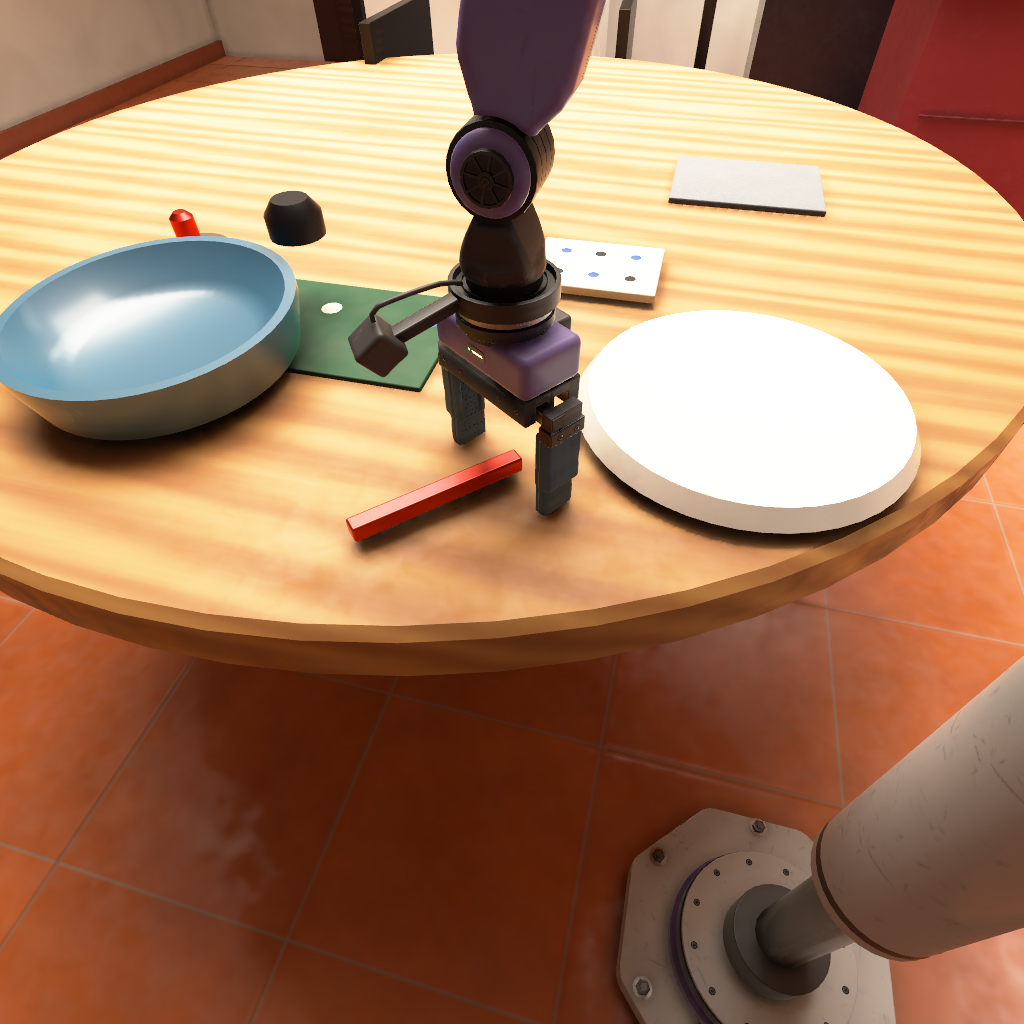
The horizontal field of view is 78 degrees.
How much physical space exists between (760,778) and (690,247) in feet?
2.807

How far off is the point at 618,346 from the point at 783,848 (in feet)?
2.703

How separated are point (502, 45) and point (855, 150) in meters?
0.937

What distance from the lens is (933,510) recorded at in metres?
0.497

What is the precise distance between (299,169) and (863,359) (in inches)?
32.96

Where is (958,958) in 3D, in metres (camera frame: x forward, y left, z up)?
(0.895, -0.636, -0.636)

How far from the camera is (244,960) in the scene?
90.5 centimetres

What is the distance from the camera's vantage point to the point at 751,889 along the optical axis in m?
0.810

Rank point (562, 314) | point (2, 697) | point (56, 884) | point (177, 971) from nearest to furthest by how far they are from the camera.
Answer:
point (562, 314)
point (177, 971)
point (56, 884)
point (2, 697)

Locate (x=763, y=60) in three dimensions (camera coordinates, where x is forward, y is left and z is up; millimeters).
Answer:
(2749, -1101, 1976)

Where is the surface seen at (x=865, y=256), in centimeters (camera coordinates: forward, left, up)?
(73.7, -41.5, 30.0)

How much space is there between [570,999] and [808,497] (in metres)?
0.818

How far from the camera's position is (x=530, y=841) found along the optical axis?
1.005 m

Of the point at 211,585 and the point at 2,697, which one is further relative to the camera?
the point at 2,697

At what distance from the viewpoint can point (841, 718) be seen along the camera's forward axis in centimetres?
113.4

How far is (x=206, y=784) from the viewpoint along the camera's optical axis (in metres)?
1.072

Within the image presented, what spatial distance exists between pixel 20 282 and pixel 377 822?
0.900 metres

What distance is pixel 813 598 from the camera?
1.308 metres

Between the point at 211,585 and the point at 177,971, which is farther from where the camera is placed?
the point at 177,971

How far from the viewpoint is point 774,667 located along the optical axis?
120.3 centimetres

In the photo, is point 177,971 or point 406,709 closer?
point 177,971

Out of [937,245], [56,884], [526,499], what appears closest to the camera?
[526,499]

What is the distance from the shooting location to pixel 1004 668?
119.5cm
